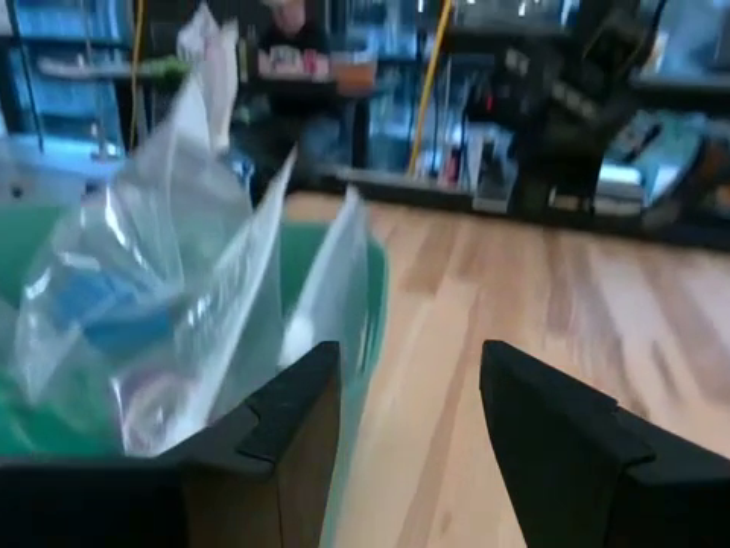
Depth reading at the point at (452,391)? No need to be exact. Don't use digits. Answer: three hundred thirty-five millimetres
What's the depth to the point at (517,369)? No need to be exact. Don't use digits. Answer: eighty-six millimetres
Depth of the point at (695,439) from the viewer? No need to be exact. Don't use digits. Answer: three hundred six millimetres
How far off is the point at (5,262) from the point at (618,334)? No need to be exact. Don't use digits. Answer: four hundred sixty-four millimetres
